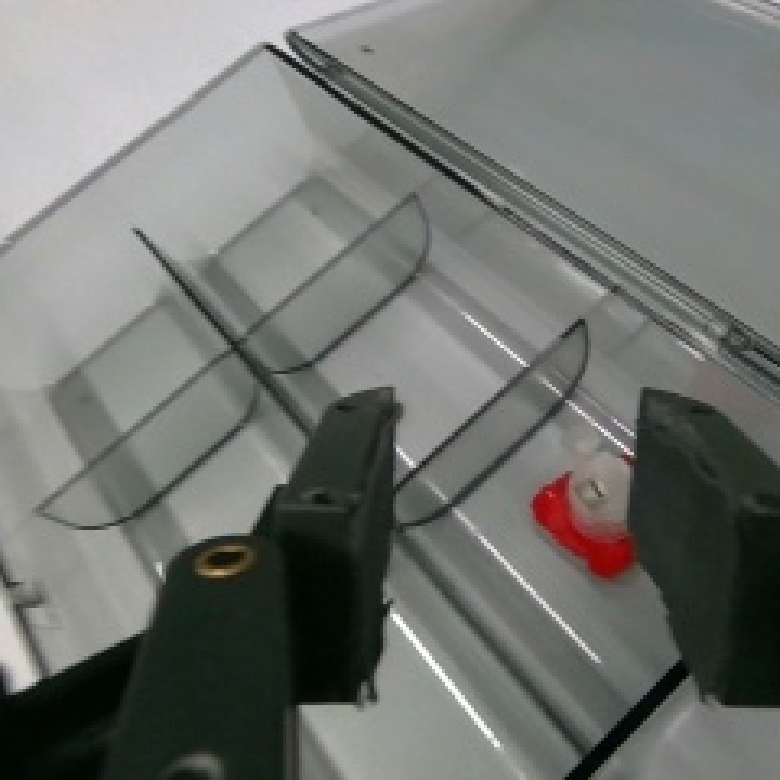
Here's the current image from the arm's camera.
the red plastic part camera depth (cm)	15
